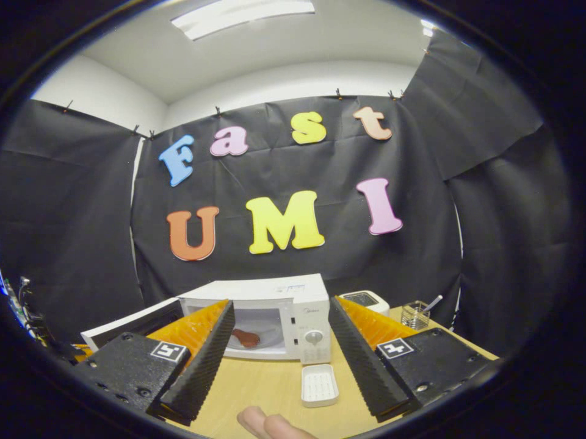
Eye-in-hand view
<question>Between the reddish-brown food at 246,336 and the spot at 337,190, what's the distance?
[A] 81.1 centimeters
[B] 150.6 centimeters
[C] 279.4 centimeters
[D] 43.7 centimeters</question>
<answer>[A]</answer>
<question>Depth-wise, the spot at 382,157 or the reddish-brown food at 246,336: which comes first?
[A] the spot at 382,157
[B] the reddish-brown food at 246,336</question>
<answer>[B]</answer>
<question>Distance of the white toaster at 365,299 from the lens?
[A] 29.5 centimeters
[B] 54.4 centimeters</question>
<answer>[B]</answer>
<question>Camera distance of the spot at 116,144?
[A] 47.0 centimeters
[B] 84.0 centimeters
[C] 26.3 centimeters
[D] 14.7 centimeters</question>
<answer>[B]</answer>
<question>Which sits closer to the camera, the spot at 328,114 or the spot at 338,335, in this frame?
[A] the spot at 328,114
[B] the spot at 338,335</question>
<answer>[B]</answer>
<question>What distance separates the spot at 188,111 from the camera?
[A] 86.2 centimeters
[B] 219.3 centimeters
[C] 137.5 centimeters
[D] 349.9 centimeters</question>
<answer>[C]</answer>
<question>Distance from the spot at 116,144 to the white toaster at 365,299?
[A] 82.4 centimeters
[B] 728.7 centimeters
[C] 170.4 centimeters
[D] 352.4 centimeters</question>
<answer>[C]</answer>
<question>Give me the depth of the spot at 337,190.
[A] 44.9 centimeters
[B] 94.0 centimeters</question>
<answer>[B]</answer>
